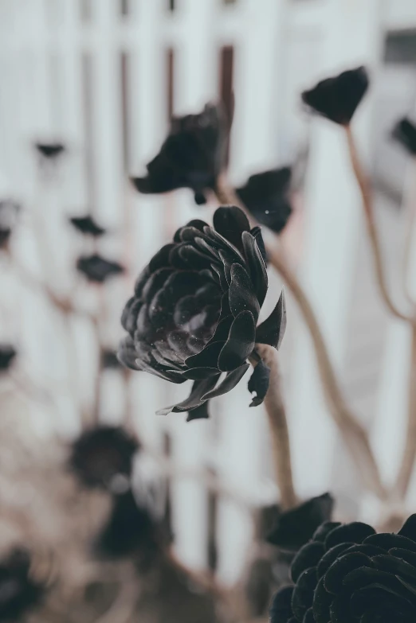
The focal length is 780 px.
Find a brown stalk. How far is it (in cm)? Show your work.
Position in the image: (323, 364)
Edge pixels: (223, 177), (383, 497)
Span in pixels = sqrt((383 - 223)^2 + (497 - 177)^2) = 358 px
Actual span: about 32.0 cm
Depth = focal length * actual span / span in pixels = 780 * 32.0 / 358 = 69.7 cm
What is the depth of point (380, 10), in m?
0.89
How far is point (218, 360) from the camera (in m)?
0.46
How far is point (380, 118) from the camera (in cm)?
94.9
